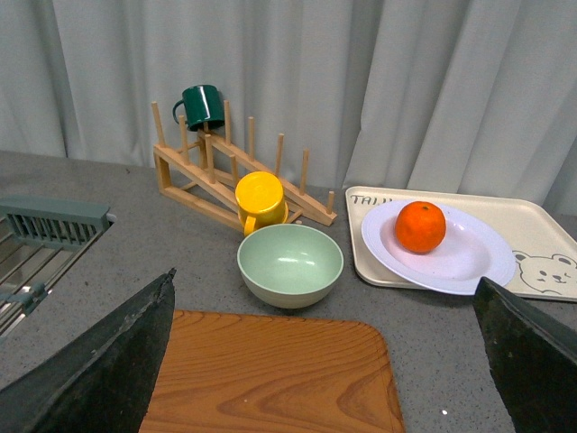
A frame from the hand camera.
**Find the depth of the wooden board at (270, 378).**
about 37.1 centimetres

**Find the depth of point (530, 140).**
about 64.3 centimetres

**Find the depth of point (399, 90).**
about 61.9 centimetres

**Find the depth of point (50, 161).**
about 80.1 centimetres

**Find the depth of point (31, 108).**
about 74.6 centimetres

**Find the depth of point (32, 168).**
about 77.2 centimetres

